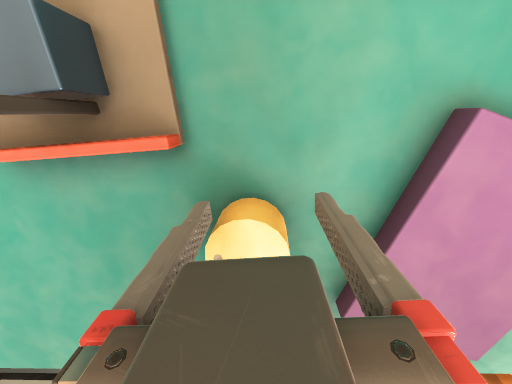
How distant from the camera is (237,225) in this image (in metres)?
0.17

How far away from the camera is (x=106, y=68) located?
0.560 feet

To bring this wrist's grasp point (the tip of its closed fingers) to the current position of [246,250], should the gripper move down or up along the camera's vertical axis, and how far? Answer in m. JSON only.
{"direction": "down", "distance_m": 0.034}

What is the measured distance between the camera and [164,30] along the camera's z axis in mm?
168

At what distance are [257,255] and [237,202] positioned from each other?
0.06m

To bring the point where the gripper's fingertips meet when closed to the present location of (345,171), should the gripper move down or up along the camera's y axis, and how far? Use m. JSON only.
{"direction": "up", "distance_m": 0.030}

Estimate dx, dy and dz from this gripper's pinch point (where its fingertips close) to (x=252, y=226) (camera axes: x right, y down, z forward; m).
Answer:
(-0.007, 0.015, -0.004)

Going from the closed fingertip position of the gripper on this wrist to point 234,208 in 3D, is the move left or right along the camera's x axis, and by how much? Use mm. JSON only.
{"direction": "left", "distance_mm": 24}

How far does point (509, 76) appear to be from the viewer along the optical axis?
16.5 centimetres

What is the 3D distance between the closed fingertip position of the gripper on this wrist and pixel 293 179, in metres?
0.05

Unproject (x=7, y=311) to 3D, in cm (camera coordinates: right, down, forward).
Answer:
(-33.2, 16.0, 28.7)

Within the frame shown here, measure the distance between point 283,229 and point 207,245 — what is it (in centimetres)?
6.4

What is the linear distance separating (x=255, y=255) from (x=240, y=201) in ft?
0.18

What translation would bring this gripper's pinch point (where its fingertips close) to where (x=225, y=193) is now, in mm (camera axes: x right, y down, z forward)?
(-35, -10, 43)

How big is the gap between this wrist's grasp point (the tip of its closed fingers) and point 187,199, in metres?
0.09

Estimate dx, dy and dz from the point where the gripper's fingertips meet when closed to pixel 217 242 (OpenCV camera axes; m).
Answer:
(-0.035, 0.028, 0.001)

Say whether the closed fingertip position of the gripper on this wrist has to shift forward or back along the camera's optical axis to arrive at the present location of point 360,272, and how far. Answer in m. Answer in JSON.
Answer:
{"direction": "back", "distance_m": 0.082}

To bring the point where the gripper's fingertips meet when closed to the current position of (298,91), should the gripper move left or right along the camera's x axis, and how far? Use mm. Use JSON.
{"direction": "right", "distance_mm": 30}

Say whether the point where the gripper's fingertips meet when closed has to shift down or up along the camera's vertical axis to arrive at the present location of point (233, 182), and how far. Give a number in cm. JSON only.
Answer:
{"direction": "up", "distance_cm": 2.1}

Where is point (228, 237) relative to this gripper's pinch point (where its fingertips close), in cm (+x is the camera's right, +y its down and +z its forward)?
(-2.6, 2.4, -0.2)
